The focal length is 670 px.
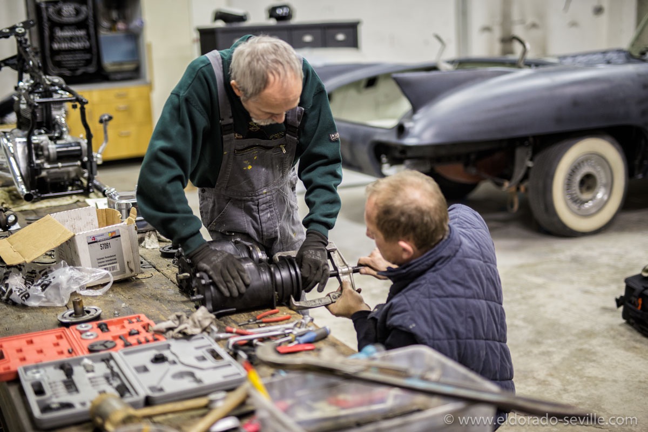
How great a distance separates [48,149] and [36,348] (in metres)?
2.03

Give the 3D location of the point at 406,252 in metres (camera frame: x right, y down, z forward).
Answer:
(0.20, 0.09, 1.63)

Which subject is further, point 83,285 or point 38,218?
point 38,218

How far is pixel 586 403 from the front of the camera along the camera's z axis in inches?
111

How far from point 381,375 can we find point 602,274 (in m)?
3.50

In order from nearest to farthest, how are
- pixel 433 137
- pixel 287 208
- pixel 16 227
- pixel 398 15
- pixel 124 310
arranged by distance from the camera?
pixel 124 310, pixel 287 208, pixel 16 227, pixel 433 137, pixel 398 15

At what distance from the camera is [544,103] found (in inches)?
178

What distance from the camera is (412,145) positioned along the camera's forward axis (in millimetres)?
4414

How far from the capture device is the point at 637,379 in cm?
298

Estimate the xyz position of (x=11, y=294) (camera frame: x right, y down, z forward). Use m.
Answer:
(-1.02, 0.25, 2.16)

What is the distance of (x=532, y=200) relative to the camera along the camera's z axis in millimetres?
4875

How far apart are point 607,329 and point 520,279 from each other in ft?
2.56

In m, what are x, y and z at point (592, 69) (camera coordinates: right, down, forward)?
(1.91, -1.04, 4.74)

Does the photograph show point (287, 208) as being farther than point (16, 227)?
No

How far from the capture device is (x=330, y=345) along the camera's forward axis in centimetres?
172

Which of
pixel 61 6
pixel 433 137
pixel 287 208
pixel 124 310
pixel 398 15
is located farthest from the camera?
pixel 398 15

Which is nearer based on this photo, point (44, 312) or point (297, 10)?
point (44, 312)

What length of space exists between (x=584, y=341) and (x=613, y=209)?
76.6 inches

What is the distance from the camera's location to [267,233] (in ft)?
7.71

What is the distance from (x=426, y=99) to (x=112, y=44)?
5068 millimetres

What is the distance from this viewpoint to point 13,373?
1.60m

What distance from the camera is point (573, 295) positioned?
13.0 feet

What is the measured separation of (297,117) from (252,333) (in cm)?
78
